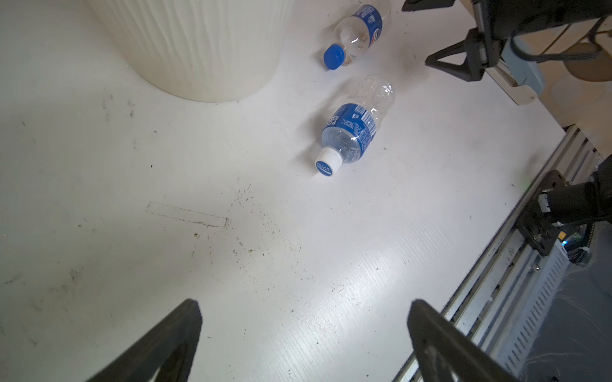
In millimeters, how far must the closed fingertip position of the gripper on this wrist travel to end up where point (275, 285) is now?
169

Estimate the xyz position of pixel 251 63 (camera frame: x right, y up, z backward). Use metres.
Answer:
(-0.064, 0.143, -0.257)

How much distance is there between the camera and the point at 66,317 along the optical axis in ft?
0.640

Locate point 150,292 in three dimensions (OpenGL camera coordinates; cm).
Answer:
(-15.7, -9.7, -21.7)

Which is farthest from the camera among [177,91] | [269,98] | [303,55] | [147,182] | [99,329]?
[303,55]

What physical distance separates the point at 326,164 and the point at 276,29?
0.509 ft

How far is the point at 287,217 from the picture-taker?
27.6 cm

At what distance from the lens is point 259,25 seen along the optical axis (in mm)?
215

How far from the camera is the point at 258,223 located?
0.866 feet

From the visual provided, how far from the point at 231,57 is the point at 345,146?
0.523 feet

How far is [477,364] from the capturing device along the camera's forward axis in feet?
0.198

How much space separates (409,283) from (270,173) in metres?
0.239

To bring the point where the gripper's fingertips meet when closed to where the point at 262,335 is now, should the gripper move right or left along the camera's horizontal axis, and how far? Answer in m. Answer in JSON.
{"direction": "left", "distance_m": 0.046}

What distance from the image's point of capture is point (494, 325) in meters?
0.312

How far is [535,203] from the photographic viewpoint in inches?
15.78

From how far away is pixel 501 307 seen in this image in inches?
12.78

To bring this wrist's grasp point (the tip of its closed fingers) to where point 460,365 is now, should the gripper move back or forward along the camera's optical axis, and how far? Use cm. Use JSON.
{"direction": "back", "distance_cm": 3.0}

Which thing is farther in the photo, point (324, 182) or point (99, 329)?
point (324, 182)

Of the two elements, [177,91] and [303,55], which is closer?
[177,91]

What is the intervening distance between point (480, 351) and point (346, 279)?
219 mm

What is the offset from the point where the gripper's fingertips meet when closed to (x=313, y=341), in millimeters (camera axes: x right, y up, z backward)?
(10, -111, -151)

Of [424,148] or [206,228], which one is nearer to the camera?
[206,228]

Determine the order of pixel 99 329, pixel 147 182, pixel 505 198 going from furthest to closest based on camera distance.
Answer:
pixel 505 198 > pixel 147 182 > pixel 99 329

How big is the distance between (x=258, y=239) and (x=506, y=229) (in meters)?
0.428

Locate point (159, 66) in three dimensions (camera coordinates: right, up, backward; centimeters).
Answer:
(-16.0, 12.9, -23.5)

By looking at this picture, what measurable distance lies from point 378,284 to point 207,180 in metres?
0.254

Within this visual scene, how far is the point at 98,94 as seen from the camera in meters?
0.254
